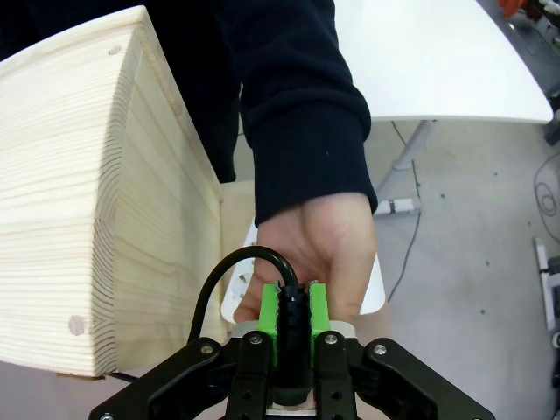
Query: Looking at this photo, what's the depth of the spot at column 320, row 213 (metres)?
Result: 0.187 m
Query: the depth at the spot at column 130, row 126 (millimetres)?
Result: 148 mm
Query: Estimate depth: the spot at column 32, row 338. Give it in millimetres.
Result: 94 mm
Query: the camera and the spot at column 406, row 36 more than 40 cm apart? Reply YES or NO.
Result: YES
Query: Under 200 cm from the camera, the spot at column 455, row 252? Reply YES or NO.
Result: YES
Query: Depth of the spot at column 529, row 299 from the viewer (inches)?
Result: 49.6 in
